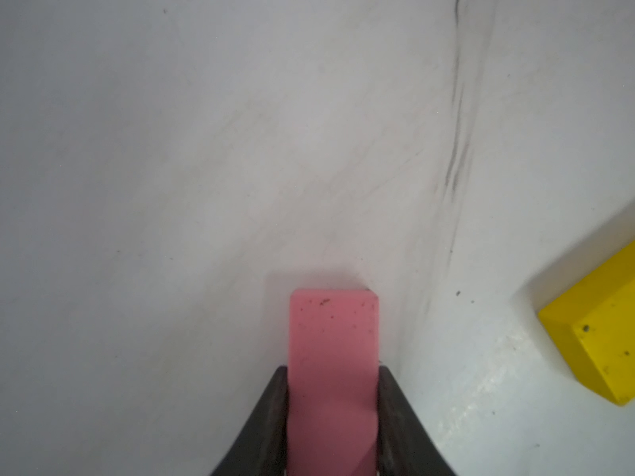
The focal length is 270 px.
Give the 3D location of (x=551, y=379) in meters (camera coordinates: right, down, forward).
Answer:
(0.086, 0.048, 0.093)

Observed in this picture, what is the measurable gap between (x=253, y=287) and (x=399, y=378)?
6.2 centimetres

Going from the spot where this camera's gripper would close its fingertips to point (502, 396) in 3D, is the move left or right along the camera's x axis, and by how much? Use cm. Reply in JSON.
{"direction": "right", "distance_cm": 6.1}

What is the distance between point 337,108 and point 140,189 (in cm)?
8.0

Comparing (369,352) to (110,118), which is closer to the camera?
(369,352)

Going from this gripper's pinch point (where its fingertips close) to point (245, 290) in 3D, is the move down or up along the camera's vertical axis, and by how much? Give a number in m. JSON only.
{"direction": "up", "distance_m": 0.030}

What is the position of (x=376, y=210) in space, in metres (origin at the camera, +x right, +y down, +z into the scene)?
(0.022, -0.010, 0.099)

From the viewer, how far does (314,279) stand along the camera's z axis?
0.328 ft

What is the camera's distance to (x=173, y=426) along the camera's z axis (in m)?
0.102

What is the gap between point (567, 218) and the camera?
0.094 metres

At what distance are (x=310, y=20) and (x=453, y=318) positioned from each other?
0.120 m

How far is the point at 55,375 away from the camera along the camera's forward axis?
105mm

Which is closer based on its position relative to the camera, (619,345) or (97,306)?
(619,345)

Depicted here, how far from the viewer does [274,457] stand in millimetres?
73

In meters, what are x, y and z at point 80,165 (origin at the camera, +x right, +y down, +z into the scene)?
(-0.090, -0.026, 0.107)

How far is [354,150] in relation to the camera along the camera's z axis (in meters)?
0.100

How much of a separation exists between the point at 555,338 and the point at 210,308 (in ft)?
0.411

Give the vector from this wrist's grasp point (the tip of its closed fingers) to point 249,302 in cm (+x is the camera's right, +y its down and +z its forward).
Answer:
(-3.1, -2.6, 0.5)

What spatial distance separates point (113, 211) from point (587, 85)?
186 mm

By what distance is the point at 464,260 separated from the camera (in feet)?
0.315

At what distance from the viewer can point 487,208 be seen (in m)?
0.096

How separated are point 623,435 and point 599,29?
14.2cm

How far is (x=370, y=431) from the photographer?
0.085 m

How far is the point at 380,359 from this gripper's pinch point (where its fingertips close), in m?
0.019
